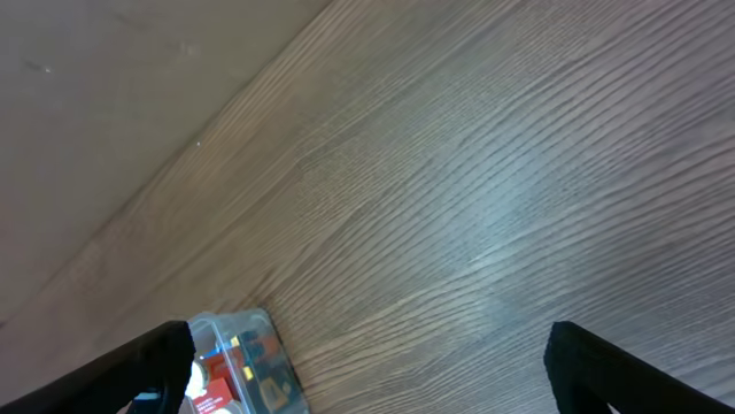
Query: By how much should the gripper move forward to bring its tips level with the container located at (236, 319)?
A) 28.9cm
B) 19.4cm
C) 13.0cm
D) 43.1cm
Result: A)
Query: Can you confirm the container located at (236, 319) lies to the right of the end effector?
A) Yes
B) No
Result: B)
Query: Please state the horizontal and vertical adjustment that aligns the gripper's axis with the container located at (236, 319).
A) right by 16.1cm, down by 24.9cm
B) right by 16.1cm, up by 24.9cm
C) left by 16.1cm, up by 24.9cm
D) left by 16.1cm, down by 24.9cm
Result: D)
